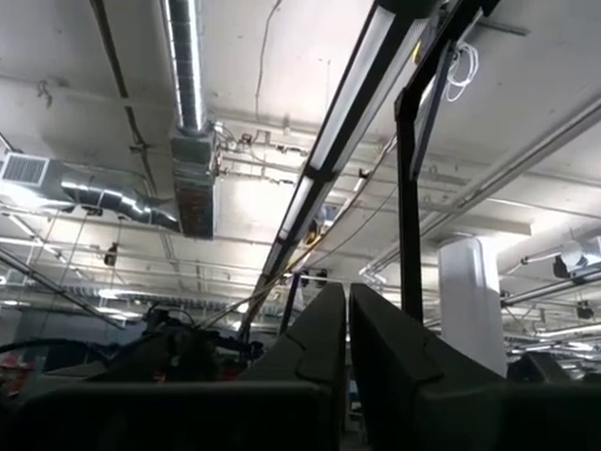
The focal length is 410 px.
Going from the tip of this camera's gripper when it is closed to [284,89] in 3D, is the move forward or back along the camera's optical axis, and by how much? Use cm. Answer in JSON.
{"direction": "forward", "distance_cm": 230.3}

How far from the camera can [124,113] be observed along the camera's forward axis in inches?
107.25

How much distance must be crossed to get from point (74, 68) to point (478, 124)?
8.174 feet

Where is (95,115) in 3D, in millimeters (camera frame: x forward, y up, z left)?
(2773, 742, 1386)

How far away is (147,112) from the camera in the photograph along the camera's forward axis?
270.6 cm

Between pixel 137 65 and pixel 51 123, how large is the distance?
958mm

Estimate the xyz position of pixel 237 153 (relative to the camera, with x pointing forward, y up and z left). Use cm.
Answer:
(297.6, 52.4, 45.9)

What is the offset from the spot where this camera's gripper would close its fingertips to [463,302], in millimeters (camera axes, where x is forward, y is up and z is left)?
(3454, -667, -1445)

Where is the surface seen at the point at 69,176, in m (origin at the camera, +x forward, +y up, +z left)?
(3.090, 0.373, 1.744)

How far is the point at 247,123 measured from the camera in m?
2.712

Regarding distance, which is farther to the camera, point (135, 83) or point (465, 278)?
point (465, 278)

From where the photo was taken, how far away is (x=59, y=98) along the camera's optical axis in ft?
8.720

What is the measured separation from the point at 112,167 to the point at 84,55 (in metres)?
1.099

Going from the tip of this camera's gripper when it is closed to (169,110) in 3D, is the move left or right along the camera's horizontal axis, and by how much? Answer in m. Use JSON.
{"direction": "left", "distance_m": 0.870}

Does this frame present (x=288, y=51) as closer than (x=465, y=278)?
Yes

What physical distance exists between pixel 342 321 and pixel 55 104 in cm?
319.6

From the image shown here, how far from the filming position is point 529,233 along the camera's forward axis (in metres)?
3.590

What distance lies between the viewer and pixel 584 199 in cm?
314.2

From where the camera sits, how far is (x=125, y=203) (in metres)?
3.281

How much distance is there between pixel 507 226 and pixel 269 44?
2.650 metres

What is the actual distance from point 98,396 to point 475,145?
2980 mm

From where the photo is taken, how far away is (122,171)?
10.844 feet

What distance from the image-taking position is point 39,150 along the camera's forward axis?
3.163 meters

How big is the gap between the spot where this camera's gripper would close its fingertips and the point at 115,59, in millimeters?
2676

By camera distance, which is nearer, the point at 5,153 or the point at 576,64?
the point at 576,64
